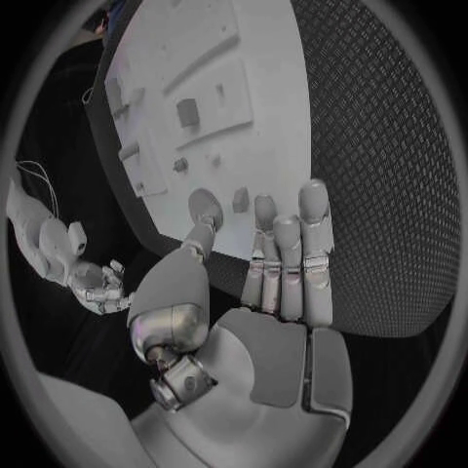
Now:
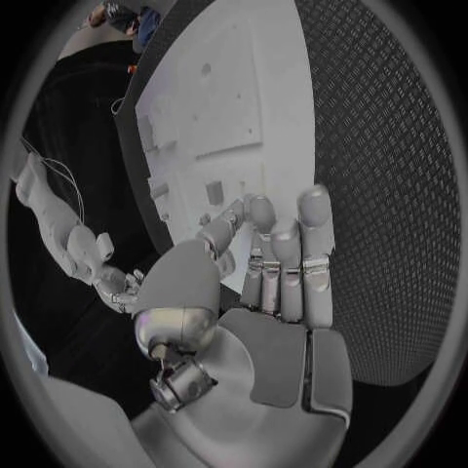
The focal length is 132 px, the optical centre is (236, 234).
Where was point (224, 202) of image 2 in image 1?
[199, 125]
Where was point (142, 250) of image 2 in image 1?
[127, 247]
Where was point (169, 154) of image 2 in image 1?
[138, 107]
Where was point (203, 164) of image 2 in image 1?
[174, 96]
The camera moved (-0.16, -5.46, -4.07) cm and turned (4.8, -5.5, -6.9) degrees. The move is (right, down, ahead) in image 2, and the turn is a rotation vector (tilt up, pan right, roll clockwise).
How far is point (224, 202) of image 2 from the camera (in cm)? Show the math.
Match in image 1: (199, 125)
Lens distortion: too large to triangulate
Estimated depth ≈ 17.5 cm
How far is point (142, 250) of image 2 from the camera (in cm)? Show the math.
Match in image 1: (127, 247)
Lens distortion: too large to triangulate
Estimated depth ≈ 106.5 cm
